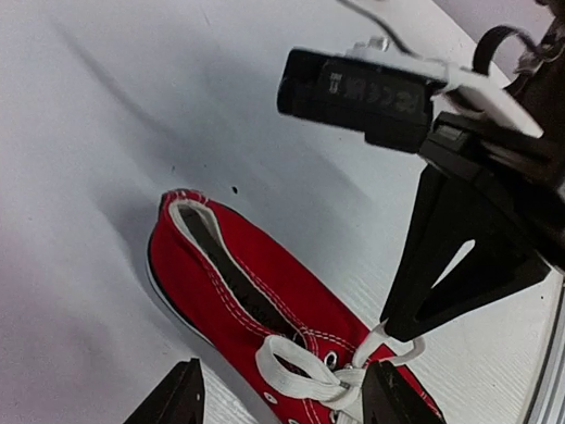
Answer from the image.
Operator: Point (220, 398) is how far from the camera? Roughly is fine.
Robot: 19 cm
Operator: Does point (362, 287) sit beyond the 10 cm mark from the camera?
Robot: yes
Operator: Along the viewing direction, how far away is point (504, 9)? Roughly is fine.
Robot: 43 cm
